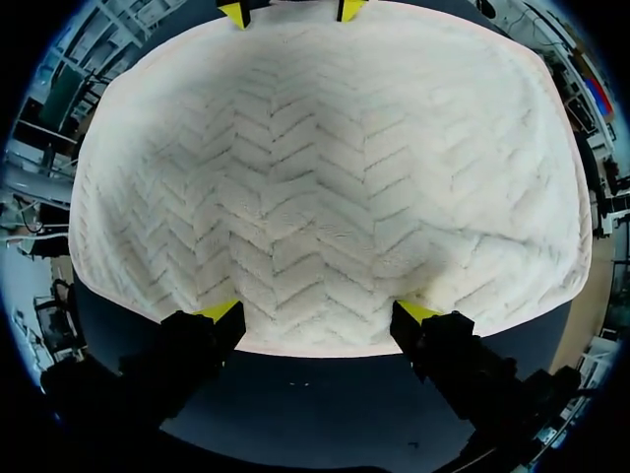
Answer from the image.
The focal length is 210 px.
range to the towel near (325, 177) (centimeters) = 10.6
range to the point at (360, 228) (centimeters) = 10.1
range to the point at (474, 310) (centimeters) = 8.9
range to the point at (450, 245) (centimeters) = 9.6
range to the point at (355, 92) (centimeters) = 11.0
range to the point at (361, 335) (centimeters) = 9.7
